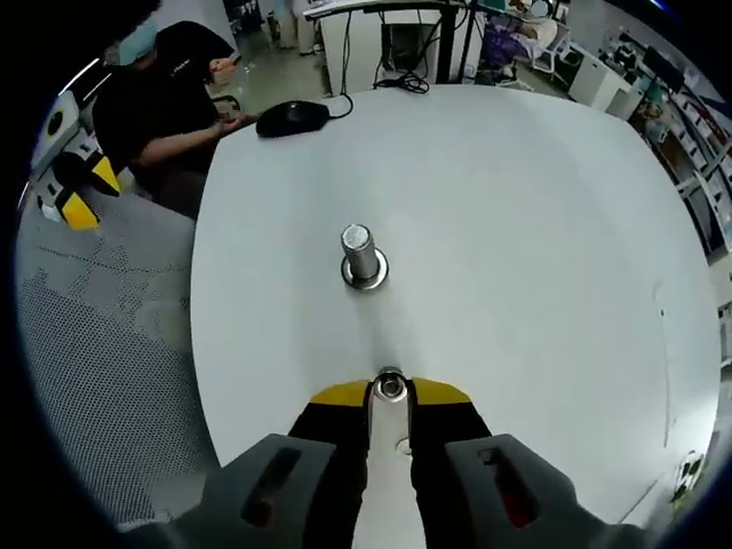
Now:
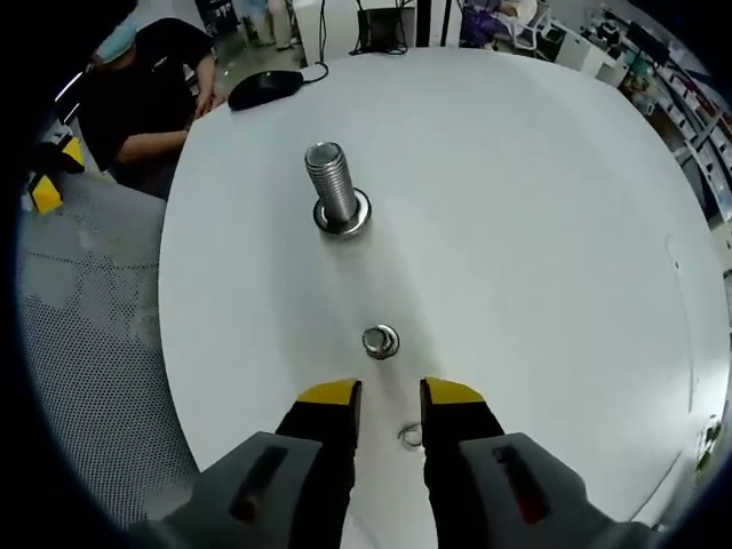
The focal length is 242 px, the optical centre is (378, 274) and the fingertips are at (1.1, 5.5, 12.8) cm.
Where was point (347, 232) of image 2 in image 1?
[367, 288]
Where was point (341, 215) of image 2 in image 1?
[364, 274]
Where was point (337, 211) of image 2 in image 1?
[361, 271]
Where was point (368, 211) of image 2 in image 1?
[387, 271]
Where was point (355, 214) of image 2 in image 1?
[375, 274]
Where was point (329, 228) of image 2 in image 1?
[353, 283]
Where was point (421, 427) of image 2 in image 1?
[409, 431]
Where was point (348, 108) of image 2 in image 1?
[371, 153]
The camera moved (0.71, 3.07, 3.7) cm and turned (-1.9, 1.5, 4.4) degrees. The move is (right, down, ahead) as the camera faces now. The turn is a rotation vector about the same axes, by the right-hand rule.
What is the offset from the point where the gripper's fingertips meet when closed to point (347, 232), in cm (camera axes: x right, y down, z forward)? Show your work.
Match in image 1: (367, 288)
Lens distortion: small
With the camera's turn undone = (367, 288) rotated by (1.9, -1.5, -4.4) degrees = (361, 281)
Shift in y = 281 - 232 = 49 px
Pixels from centre = 281 - 274 = 7 px
Depth = (focal length * move down - pixels from centre * move ahead) / shift = (242 * 3.07 - 7 * 3.7) / 49 = (742.94 - 25.9) / 49 = 717.04 / 49 = 14.6 cm
Right of the camera = (x - centre x) * depth / focal length = (347 - 378) * 14.6 / 242 = -1.9 cm
Down from the camera = (y - centre y) * depth / focal length = (232 - 274) * 14.6 / 242 = -2.5 cm
Offset = (right, down, depth) - fingertips = (-1.9, -2.5, 14.6) - (1.1, 5.5, 12.8) = (-3.0, -8.0, 1.8) cm
Between the fingers? no
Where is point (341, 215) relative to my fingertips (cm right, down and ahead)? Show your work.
Match in image 1: (364, 274)
Lens distortion: small
With the camera's turn undone = (364, 274) rotated by (1.9, -1.5, -4.4) degrees = (357, 267)
Shift in y = 267 - 215 = 52 px
Pixels from centre = 267 - 274 = -7 px
Depth = (focal length * move down - pixels from centre * move ahead) / shift = (242 * 3.07 - (-7) * 3.7) / 52 = (742.94 - (-25.9)) / 52 = 768.84 / 52 = 14.8 cm
Right of the camera = (x - centre x) * depth / focal length = (341 - 378) * 14.8 / 242 = -2.3 cm
Down from the camera = (y - centre y) * depth / focal length = (215 - 274) * 14.8 / 242 = -3.6 cm
Offset = (right, down, depth) - fingertips = (-2.3, -3.6, 14.8) - (1.1, 5.5, 12.8) = (-3.4, -9.1, 2.0) cm
Between the fingers? no
